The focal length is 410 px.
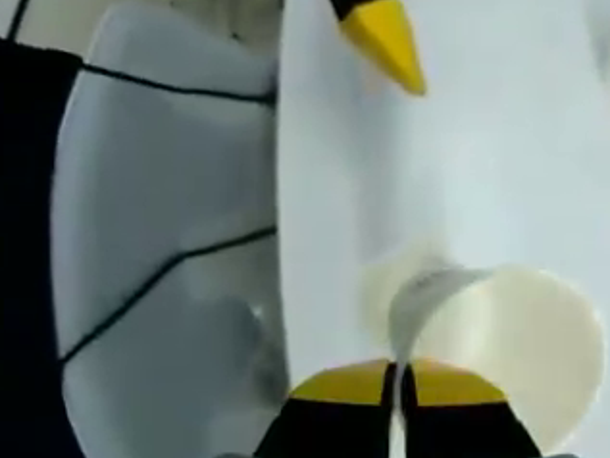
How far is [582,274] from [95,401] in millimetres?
395

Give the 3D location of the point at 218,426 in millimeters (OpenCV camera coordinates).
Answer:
(-85, 178, 334)

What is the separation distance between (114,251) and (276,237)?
0.157 metres

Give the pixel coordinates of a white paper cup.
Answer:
(508, 339)

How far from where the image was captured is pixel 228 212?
13.63 inches

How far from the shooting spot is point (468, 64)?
31.9 centimetres

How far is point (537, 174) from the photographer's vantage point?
30.1cm

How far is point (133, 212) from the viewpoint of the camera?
0.279 m

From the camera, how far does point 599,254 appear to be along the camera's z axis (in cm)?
28.5

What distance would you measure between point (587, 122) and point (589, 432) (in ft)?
0.965

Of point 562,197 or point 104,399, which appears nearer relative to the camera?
point 104,399

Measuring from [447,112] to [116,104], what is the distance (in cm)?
26.5

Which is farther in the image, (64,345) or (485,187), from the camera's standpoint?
(485,187)

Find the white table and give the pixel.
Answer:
[489, 156]

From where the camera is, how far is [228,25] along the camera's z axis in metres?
1.188

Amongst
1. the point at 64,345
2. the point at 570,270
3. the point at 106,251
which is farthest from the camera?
the point at 570,270

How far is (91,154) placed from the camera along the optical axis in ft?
0.825

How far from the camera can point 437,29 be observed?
1.073 feet

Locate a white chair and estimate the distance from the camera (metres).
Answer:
(151, 272), 0.292 metres

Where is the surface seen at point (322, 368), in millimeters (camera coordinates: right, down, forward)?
(11, 119, 335)
